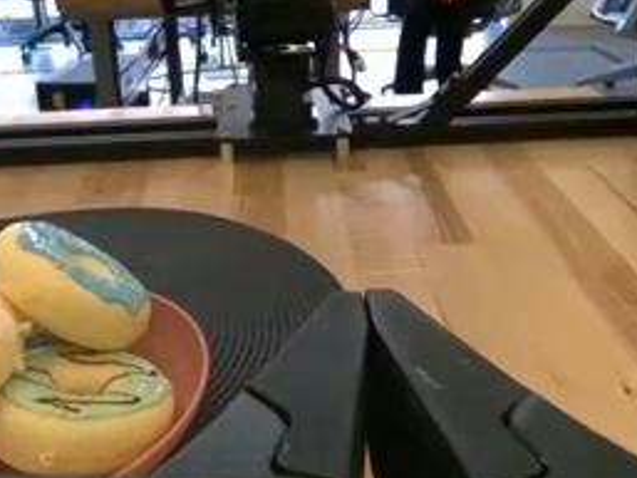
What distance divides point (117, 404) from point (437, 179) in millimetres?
413

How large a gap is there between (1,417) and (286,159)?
457 millimetres

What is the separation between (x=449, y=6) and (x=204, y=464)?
1.911 ft

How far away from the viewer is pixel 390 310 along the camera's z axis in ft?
0.33

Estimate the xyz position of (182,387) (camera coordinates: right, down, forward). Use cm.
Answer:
(-6.4, 6.9, 37.8)

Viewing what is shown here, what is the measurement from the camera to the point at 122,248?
56.7 centimetres

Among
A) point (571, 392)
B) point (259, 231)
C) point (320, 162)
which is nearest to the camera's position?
point (571, 392)

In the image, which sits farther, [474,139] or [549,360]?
[474,139]

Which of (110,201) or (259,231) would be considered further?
(110,201)

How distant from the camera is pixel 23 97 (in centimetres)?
366.9

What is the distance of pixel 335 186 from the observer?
0.68m

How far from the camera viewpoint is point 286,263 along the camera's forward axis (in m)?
0.54

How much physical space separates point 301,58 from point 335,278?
0.919 ft

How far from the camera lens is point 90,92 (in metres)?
2.53

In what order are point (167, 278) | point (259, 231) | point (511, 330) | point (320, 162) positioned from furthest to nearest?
point (320, 162), point (259, 231), point (167, 278), point (511, 330)

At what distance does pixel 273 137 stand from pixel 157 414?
0.44m

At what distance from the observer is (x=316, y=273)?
0.53 m

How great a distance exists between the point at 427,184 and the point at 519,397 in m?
0.61

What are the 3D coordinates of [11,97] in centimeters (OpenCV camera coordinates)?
(-144.1, -66.2, 368.0)

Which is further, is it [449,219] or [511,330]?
[449,219]

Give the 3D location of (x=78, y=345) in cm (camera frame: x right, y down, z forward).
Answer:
(-11.2, 4.9, 37.3)

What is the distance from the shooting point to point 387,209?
629 millimetres

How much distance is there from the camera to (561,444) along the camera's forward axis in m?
0.07
